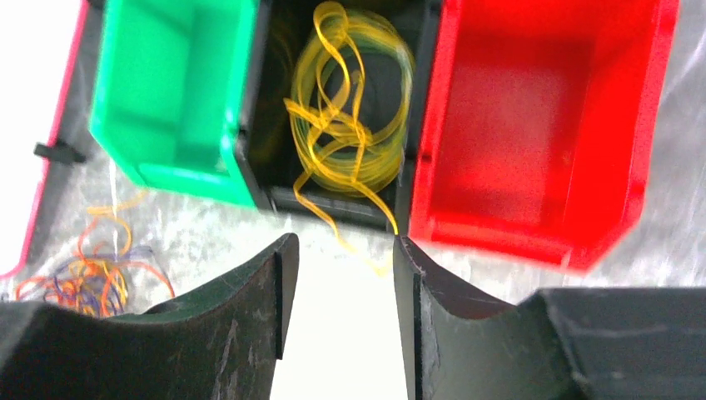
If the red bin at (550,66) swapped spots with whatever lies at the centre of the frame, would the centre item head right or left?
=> Right
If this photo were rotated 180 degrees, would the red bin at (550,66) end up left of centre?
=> Yes
